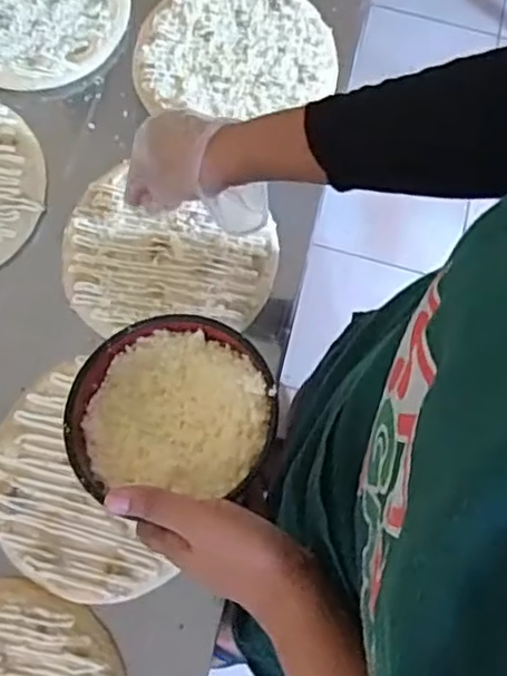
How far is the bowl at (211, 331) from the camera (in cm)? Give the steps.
Endpoints: (64, 410), (278, 410)
Real size ≈ 15.0 cm
Size in pixels = 278 − 64 = 214 px
Focal length ≈ 700 px
Distance = focal length × real size / size in pixels = 700 × 15.0 / 214 = 49.1 cm
